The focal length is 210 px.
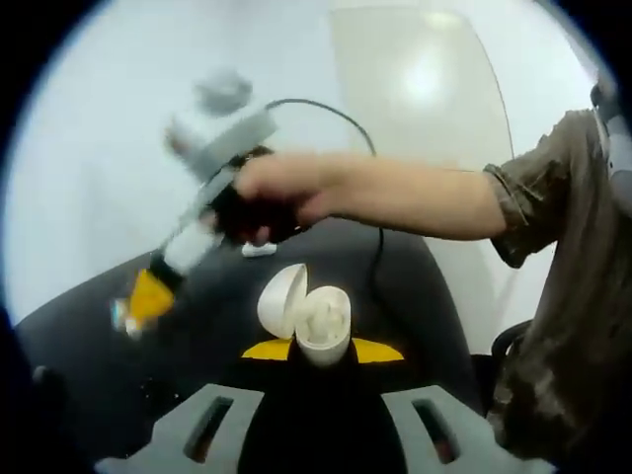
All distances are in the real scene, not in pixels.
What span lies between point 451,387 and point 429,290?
11.5 centimetres

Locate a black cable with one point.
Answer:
(380,244)

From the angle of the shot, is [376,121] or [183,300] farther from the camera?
[376,121]

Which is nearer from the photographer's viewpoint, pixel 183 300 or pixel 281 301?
pixel 281 301

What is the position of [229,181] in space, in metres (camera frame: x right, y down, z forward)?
(-0.062, -0.041, 0.122)

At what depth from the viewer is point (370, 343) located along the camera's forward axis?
100 mm

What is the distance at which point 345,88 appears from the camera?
54.6 centimetres

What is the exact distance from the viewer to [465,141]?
50.8cm

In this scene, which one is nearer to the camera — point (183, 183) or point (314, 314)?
point (314, 314)

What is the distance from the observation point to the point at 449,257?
0.60 metres

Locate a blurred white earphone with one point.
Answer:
(121, 318)

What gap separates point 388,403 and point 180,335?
0.17 metres

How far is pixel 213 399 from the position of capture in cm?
4.7

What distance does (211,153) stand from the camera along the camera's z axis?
4.37 inches

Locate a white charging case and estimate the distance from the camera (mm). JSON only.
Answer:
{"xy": [321, 318], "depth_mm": 104}

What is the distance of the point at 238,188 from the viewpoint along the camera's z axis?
0.407ft

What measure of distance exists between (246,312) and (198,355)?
65 mm

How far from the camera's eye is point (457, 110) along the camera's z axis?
0.48 meters

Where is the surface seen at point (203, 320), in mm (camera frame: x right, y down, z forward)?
(-111, 71, 161)

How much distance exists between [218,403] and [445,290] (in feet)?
0.67

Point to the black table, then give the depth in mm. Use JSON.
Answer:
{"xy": [415, 286], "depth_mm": 194}
